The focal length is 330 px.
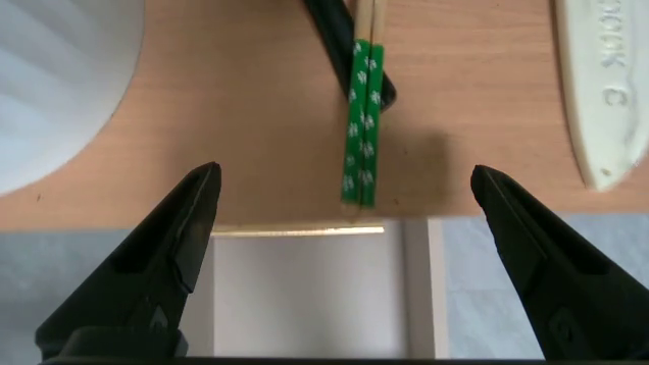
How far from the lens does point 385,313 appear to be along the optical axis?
20.94 inches

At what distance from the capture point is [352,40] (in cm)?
15.5

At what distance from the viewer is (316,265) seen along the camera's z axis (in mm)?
541

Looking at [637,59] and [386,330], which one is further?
[386,330]

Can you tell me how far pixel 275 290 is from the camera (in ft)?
1.774

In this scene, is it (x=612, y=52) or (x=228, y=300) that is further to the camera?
(x=228, y=300)

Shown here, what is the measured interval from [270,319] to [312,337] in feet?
0.241

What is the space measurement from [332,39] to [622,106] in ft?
0.439

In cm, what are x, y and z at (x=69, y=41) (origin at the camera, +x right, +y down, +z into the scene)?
(-11.0, -6.1, 14.2)

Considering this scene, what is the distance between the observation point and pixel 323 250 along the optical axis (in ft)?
1.774

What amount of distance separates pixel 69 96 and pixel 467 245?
891mm

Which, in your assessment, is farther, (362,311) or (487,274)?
(487,274)

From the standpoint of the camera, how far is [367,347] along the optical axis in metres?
0.530

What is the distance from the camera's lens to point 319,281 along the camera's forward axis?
54.1 cm

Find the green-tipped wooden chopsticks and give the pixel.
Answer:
[362,120]

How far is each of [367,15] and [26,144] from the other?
0.532 ft

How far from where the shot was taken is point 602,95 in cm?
14.8

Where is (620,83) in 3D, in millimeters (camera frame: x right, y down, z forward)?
(134, -45, 148)
